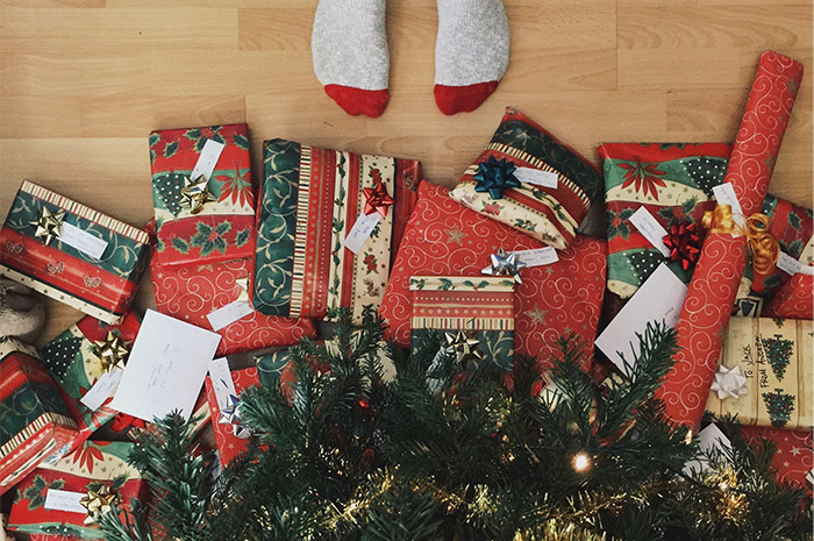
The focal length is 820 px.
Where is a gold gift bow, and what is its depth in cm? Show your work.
Position in the image: (750, 232)
Endpoints: (707, 211), (777, 258)
Apparent size = √((777 - 707)² + (258 - 211)²) = 84 px
Physical size ≈ 10.3 cm
Distance from the camera = focal length × physical size / apparent size = 820 × 10.3 / 84 = 100.5 cm
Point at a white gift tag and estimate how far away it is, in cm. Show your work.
Position in the image: (221, 381)
Endpoints: (218, 358), (226, 406)
Apparent size = √((226 - 218)² + (406 - 358)²) = 49 px
Physical size ≈ 6.0 cm
Distance from the camera = focal length × physical size / apparent size = 820 × 6.0 / 49 = 100.4 cm
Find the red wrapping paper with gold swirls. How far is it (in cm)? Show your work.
Position in the image: (725, 247)
Endpoints: (676, 421), (780, 55)
Apparent size = √((780 - 676)² + (421 - 55)²) = 380 px
Physical size ≈ 45.8 cm
Distance from the camera = focal length × physical size / apparent size = 820 × 45.8 / 380 = 98.8 cm
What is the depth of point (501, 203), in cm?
98.6
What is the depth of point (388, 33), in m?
1.092
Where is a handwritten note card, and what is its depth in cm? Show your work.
Position in the image: (165, 368)
Endpoints: (134, 415), (193, 325)
Apparent size = √((193 - 134)² + (415 - 325)²) = 108 px
Physical size ≈ 13.7 cm
Distance from the camera = focal length × physical size / apparent size = 820 × 13.7 / 108 = 104.0 cm
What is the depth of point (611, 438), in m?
0.647
